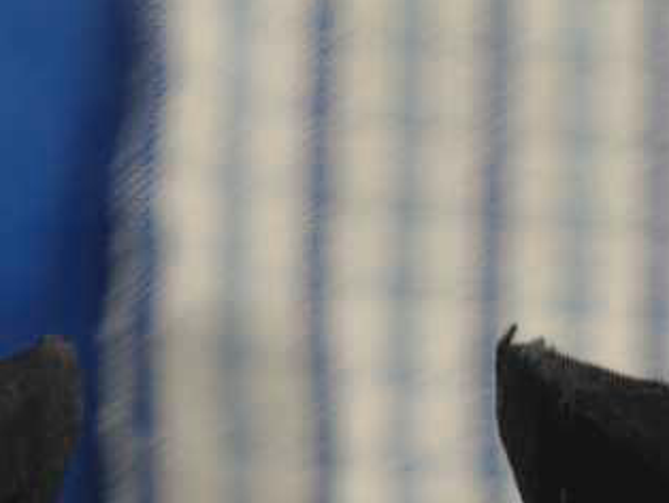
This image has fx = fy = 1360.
1. Could you estimate how far the towel at pixel (501, 248) is from the camera?
a. 15.4in b. 28.0in c. 8.5in d. 4.7in
c. 8.5in
2. What's the depth of the surface at (352, 139) in this frame?
a. 8.4in b. 4.3in
a. 8.4in
3. Estimate the camera's range to the surface at (373, 233).
a. 5.5in b. 8.3in c. 3.7in
b. 8.3in
